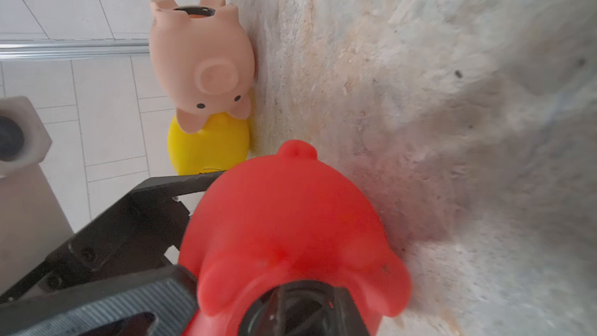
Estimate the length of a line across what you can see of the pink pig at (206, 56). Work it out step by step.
True span ~ 9.3 cm
Endpoints: (154, 71), (250, 45)
Apparent span = sqrt((250 - 154)**2 + (71 - 45)**2) = 99 px
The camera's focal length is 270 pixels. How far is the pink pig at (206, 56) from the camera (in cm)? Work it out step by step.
Distance = focal length * true span / apparent span = 270 * 9.3 / 99 = 25.4 cm
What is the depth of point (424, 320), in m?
0.133
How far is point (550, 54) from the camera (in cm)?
7.5
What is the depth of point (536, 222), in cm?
8.4
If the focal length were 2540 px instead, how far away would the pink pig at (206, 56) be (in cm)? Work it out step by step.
Distance = focal length * true span / apparent span = 2540 * 9.3 / 99 = 238.6 cm
